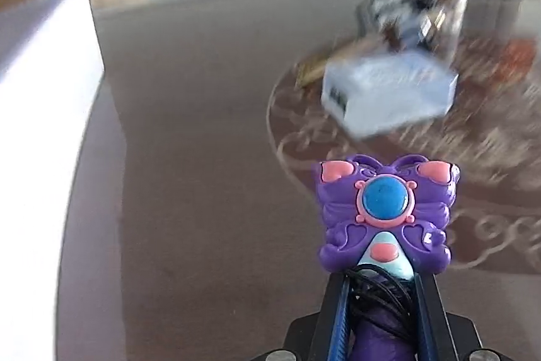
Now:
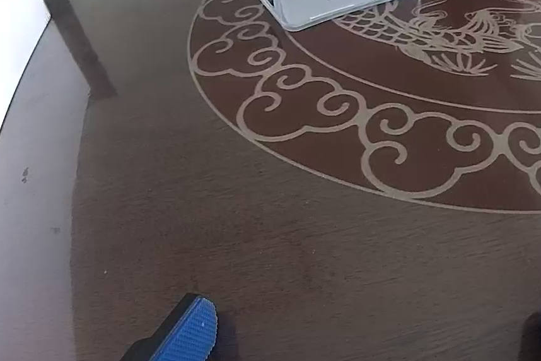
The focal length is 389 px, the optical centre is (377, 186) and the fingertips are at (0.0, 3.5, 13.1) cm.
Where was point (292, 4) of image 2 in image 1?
[363, 117]
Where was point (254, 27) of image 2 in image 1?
[325, 128]
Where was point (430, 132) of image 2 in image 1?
[465, 223]
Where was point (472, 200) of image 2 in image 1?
[496, 269]
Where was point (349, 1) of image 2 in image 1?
[402, 118]
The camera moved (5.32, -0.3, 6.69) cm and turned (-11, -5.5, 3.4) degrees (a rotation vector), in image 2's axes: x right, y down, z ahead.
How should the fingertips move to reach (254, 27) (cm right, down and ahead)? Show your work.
Match in image 1: (325, 128)
Lens distortion: too large to triangulate
Depth by eye ≈ 19.7 cm
Right of the camera ≈ -6.9 cm
Down from the camera ≈ -8.9 cm
Offset = (right, down, depth) − fingertips = (-6.9, -8.9, 19.7) − (0.0, 3.5, 13.1) = (-6.9, -12.4, 6.6) cm
Is that point where the fingertips would close? no
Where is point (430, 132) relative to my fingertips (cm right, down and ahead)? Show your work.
Match in image 1: (465, 223)
Lens distortion: small
With the camera's turn undone = (465, 223) rotated by (11, 5.5, -3.4) degrees = (505, 141)
Shift in x = 505 − 430 = 75 px
Pixels from centre = 505 − 377 = 128 px
Depth = (focal length × move right − pixels from centre × move ahead) ÷ shift = (389 × 5.32 − 128 × 6.69) ÷ 75 = (2069.48 − 856.32) ÷ 75 = 1213.16 ÷ 75 = 16.2 cm
Right of the camera = (x − centre x) × depth ÷ focal length = (430 − 377) × 16.2 ÷ 389 = 2.2 cm
Down from the camera = (y − centre y) × depth ÷ focal length = (132 − 186) × 16.2 ÷ 389 = -2.2 cm
Offset = (right, down, depth) − fingertips = (2.2, -2.2, 16.2) − (0.0, 3.5, 13.1) = (2.2, -5.7, 3.1) cm
Is that point where the fingertips would close? no
